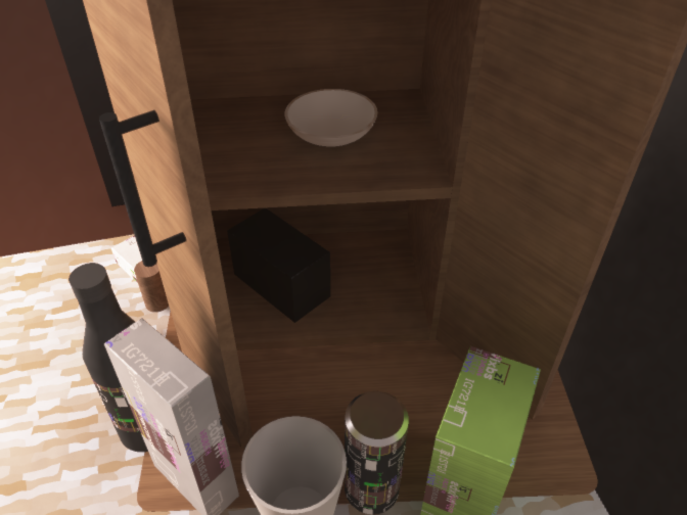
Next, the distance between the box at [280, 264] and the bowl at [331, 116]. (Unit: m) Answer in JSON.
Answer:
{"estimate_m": 0.173}
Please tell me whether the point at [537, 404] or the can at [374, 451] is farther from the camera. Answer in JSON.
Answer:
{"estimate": "point at [537, 404]"}
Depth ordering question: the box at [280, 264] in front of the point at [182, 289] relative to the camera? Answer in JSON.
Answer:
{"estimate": false}
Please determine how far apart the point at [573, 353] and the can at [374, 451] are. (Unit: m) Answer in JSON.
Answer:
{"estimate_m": 0.862}
